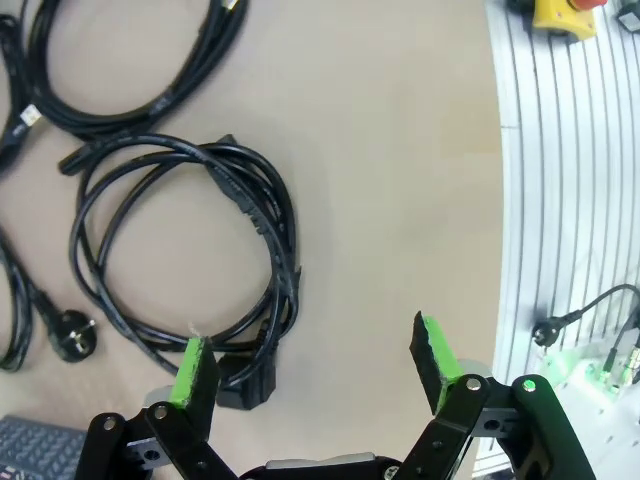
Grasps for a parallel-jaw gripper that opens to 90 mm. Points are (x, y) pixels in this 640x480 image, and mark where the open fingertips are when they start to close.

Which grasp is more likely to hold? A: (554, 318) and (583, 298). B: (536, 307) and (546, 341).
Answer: B

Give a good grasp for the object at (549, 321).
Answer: [[531, 344], [542, 308]]

